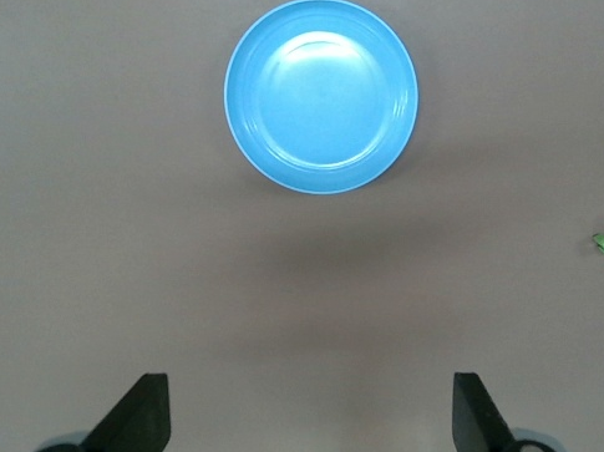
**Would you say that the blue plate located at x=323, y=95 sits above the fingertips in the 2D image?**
Yes.

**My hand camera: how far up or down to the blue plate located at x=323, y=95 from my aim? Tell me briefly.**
143 mm up in the wrist view.

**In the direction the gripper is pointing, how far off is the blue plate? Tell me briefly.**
About 358 mm.

